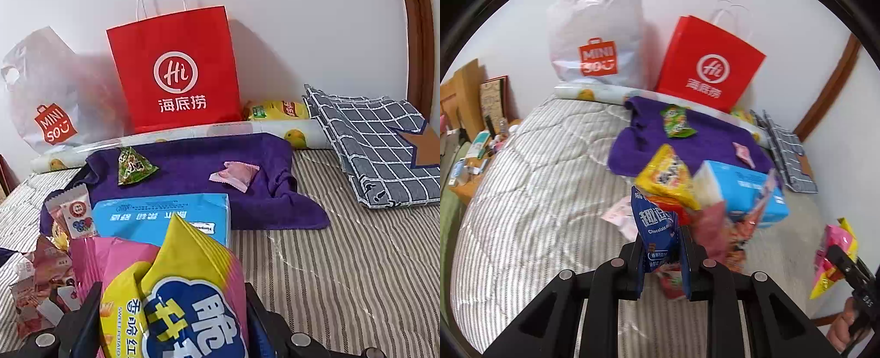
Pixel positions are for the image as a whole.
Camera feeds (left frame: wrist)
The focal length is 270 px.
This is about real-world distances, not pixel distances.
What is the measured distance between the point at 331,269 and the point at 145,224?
19.3 centimetres

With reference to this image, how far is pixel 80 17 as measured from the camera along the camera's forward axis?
48.8 cm

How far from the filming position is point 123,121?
0.57 metres

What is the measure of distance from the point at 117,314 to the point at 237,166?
0.34 meters

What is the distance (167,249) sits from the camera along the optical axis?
0.295 ft

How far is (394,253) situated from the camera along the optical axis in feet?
0.84

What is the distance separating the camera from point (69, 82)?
1.476 feet

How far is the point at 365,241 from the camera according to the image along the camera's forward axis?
27.5cm

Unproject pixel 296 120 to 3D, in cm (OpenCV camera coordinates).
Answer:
(14.8, -11.4, 49.0)

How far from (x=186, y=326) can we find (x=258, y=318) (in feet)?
0.09

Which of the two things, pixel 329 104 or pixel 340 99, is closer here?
pixel 329 104

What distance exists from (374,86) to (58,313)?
2.419 feet

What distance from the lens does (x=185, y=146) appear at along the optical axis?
0.48 metres

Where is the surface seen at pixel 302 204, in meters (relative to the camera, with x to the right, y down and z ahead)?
(0.098, 0.027, 0.304)

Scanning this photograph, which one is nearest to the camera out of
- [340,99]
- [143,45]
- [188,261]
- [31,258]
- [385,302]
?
[188,261]

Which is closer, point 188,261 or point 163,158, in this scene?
point 188,261

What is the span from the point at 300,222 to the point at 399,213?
159mm

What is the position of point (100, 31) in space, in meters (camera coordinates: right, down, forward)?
(-0.255, -0.359, 0.513)

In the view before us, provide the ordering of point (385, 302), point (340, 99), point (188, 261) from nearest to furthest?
point (188, 261) < point (385, 302) < point (340, 99)

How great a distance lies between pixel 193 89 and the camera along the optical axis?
490 millimetres

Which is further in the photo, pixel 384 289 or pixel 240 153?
pixel 240 153

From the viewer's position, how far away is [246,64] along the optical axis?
1.851ft

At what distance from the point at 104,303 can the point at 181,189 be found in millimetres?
314
